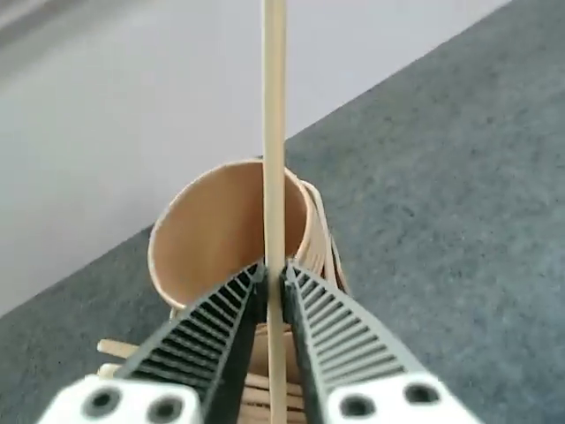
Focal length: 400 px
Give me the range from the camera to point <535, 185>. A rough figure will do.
0.36 meters
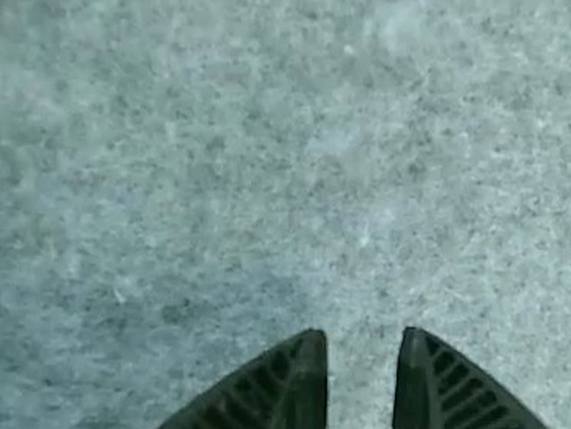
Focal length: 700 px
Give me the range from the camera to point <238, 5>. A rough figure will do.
0.16 meters
